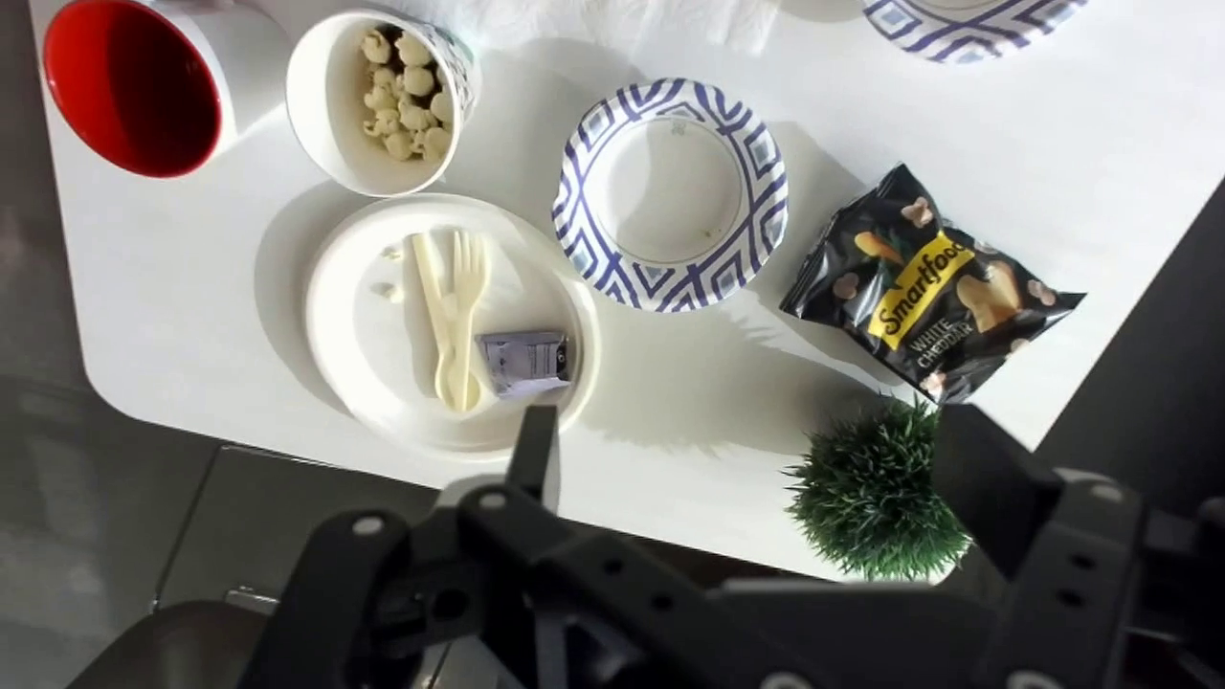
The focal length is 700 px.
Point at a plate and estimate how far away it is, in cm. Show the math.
Pixel: (670, 207)
Opposite edges: (650, 309), (696, 81)
Size in the image = sqrt((696 - 650)^2 + (309 - 81)^2) = 233 px
Physical size ≈ 14.9 cm
Depth = focal length * physical size / size in the image = 700 * 14.9 / 233 = 44.8 cm
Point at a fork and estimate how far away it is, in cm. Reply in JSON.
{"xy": [470, 271], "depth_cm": 50.6}
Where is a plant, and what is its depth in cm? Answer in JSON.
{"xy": [874, 515], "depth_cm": 45.2}
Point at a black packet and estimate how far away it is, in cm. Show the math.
Pixel: (933, 300)
Opposite edges: (827, 226), (1008, 356)
Size in the image = sqrt((1008 - 827)^2 + (356 - 226)^2) = 223 px
Physical size ≈ 15.2 cm
Depth = focal length * physical size / size in the image = 700 * 15.2 / 223 = 47.7 cm
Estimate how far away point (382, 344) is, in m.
0.549
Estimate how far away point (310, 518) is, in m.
1.607
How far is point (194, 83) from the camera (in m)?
0.438
